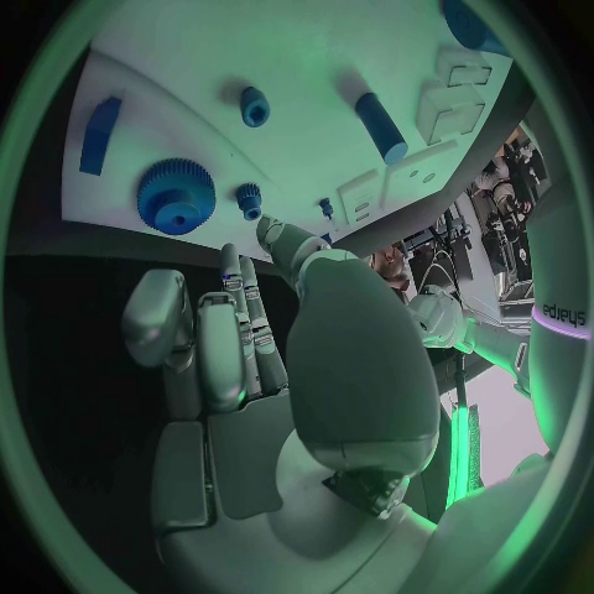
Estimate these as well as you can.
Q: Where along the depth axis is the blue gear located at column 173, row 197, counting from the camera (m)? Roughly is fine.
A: About 0.09 meters.
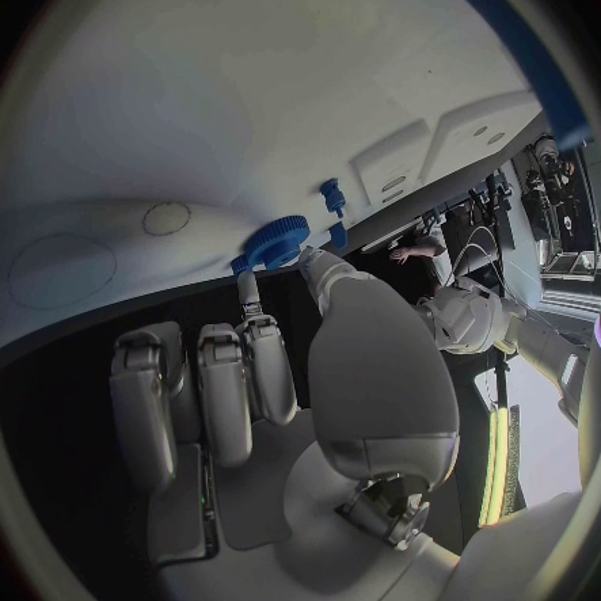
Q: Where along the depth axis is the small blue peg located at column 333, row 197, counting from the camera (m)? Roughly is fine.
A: About 0.12 meters.
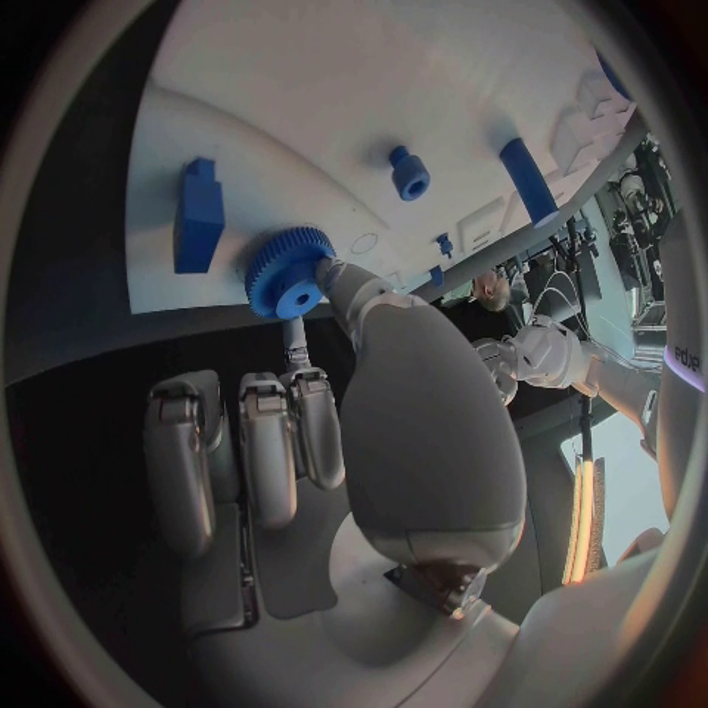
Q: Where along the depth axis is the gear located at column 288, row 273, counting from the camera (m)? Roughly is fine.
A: About 0.11 meters.
